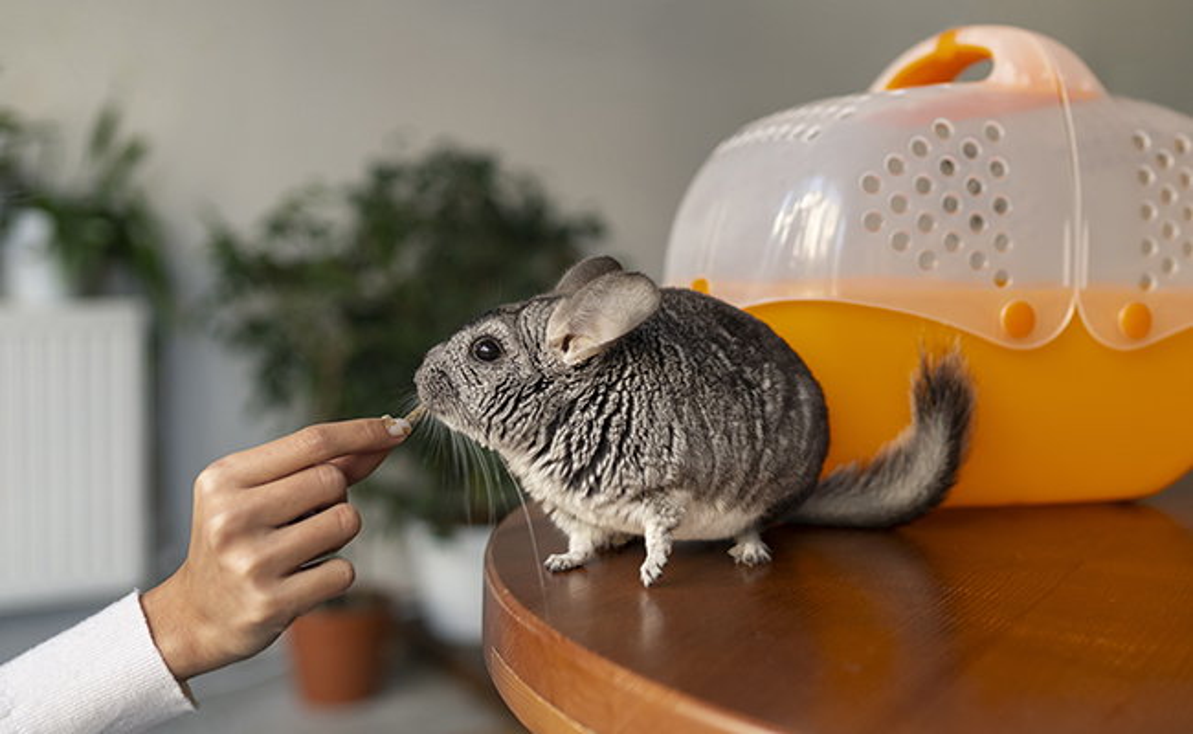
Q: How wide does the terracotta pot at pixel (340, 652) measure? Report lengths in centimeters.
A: approx. 14.3 cm
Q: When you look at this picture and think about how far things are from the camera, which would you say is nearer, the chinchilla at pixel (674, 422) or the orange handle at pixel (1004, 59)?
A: the chinchilla
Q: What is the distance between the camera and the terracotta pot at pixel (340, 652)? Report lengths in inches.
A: approx. 65.6 in
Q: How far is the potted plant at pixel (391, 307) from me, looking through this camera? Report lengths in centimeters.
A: approx. 178.7 cm
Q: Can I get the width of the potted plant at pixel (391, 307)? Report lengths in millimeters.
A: approx. 523 mm
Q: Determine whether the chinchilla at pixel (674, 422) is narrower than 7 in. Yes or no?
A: yes
